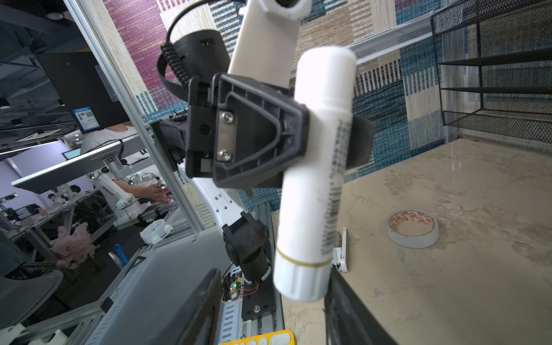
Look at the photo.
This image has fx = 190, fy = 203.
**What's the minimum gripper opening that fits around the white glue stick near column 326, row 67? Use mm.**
about 22 millimeters

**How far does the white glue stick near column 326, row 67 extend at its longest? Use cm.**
about 9.0 centimeters

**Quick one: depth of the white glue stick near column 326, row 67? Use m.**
about 0.070 meters

